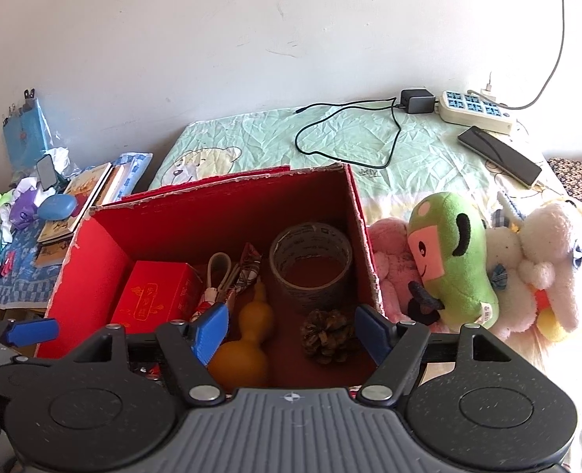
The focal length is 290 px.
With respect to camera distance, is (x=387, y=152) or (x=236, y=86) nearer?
(x=387, y=152)

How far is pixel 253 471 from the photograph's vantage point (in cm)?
3.6

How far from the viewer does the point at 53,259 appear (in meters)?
0.44

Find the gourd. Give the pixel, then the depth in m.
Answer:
(249,339), 0.258 m

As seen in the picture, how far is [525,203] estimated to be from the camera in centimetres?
33.6

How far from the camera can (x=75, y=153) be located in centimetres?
68.4

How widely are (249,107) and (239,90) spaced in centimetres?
4.6

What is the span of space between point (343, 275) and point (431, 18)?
53.3 cm

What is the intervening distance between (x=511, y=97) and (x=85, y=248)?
2.714ft

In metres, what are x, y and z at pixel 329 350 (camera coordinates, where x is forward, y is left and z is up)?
(0.242, -0.033, -0.100)

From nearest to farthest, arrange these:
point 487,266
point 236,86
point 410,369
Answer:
1. point 410,369
2. point 487,266
3. point 236,86

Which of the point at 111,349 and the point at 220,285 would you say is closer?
the point at 111,349

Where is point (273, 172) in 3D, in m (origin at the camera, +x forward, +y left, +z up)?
(0.258, 0.016, 0.057)

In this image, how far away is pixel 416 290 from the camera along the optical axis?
216mm

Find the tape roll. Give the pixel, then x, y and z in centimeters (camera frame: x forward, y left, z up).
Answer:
(311,264), at (33.9, -2.4, -3.3)

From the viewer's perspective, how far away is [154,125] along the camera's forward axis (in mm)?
637

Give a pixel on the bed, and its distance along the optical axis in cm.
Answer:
[253,138], 53.8 cm

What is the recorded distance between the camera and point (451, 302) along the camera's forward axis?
0.21 m

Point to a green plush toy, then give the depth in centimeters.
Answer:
(454, 260), 21.1 centimeters

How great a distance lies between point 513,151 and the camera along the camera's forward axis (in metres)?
0.40

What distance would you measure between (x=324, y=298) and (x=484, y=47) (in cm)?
61.4
